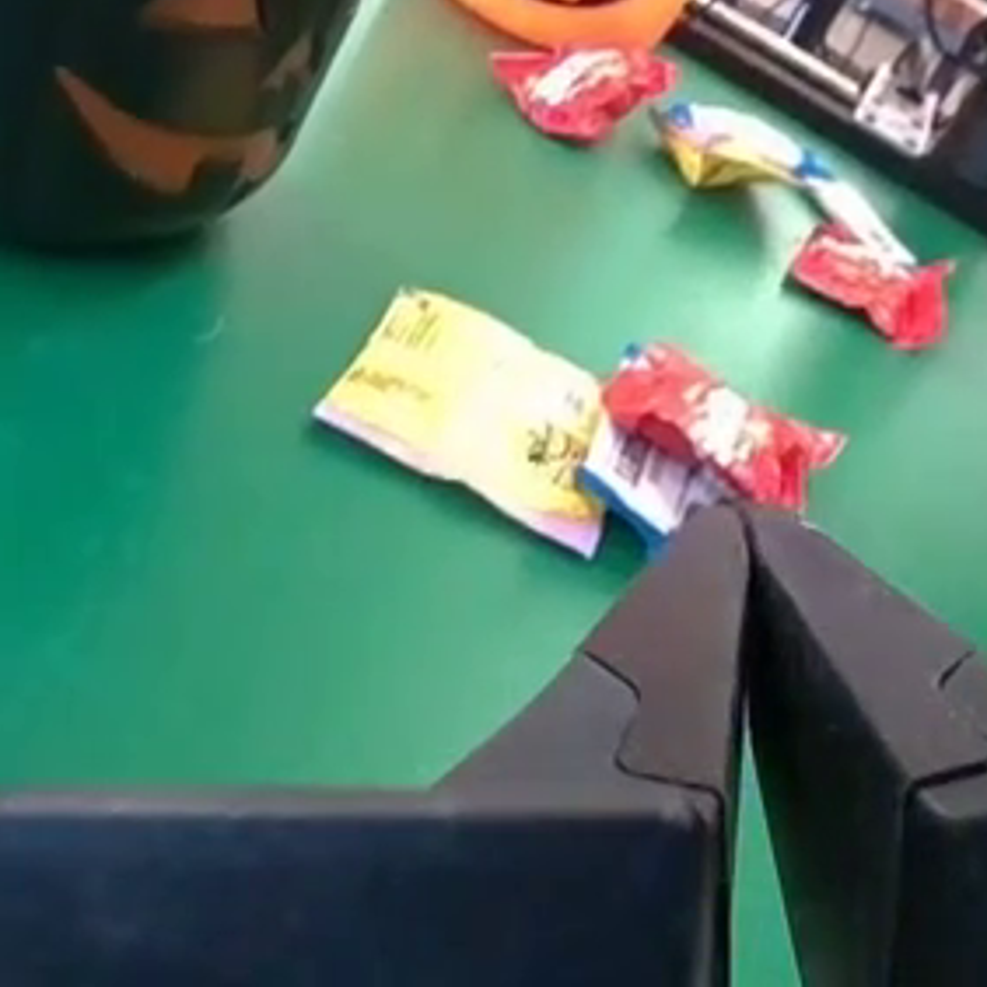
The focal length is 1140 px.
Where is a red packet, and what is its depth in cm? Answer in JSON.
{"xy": [575, 89], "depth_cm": 52.6}
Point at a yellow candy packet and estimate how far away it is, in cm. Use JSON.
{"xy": [456, 397], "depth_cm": 32.2}
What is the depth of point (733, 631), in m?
0.078
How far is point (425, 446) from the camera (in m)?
0.303
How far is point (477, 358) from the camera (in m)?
0.340
